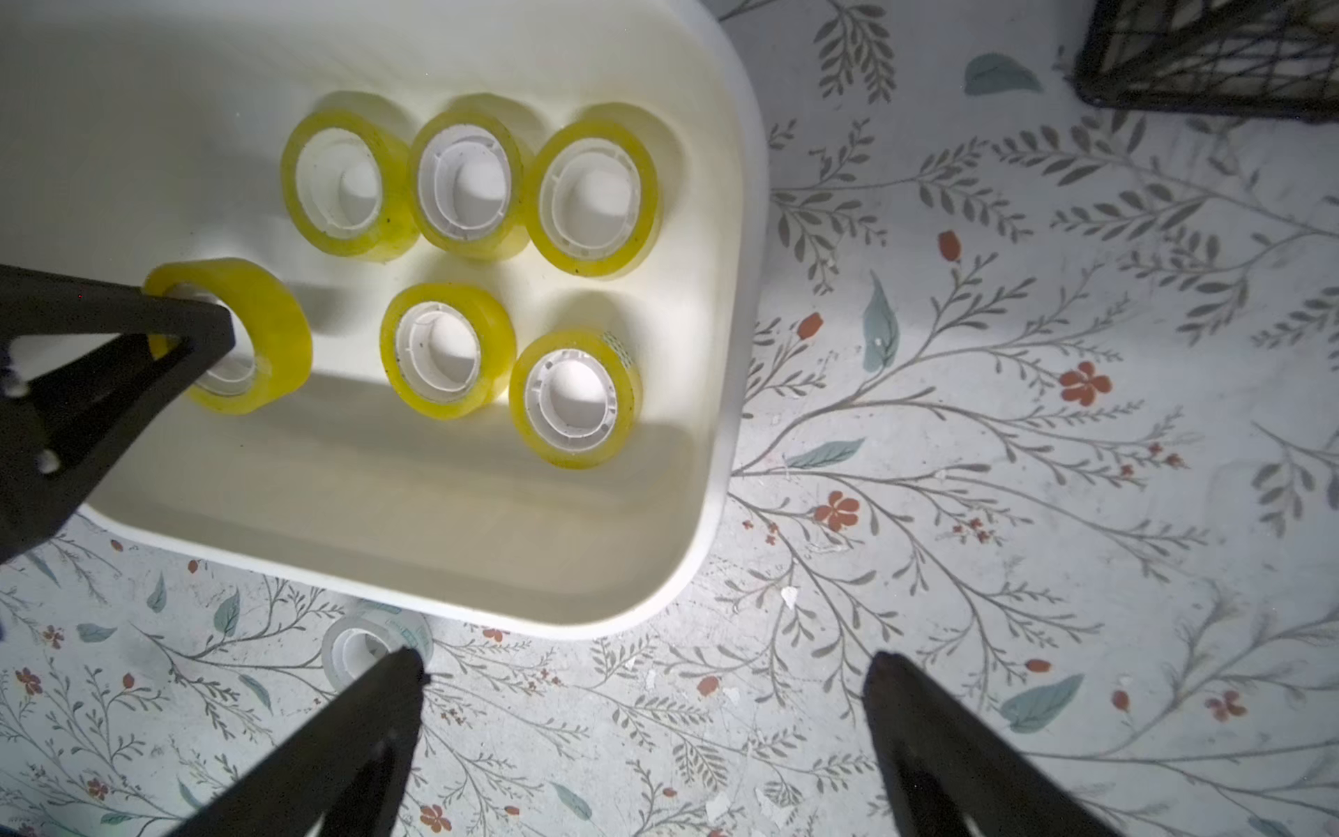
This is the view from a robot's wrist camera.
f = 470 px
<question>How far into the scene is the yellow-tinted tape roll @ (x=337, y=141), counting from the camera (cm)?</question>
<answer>17.8cm</answer>
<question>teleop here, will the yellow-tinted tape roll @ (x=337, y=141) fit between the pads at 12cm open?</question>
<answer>yes</answer>
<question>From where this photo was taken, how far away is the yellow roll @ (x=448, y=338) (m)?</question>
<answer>0.196m</answer>
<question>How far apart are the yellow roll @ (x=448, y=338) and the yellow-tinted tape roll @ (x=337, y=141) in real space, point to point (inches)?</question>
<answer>3.1in</answer>
